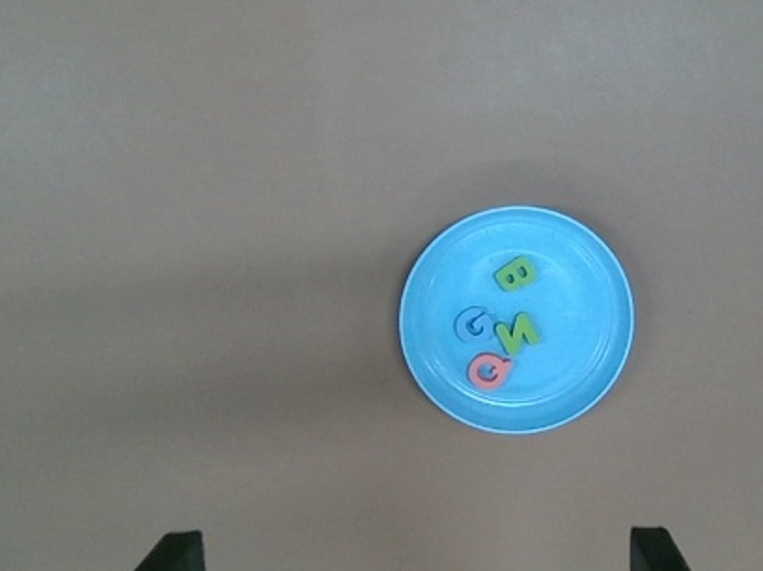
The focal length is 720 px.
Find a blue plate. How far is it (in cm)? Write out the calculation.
Position in the image: (517, 312)
Endpoints: (400, 320), (633, 320)
Span in pixels = 633 - 400 = 233 px
Real span ≈ 19.6 cm
Distance = focal length * real span / span in pixels = 720 * 19.6 / 233 = 60.6 cm
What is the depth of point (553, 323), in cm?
62.5
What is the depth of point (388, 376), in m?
0.638
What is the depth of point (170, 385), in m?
0.639
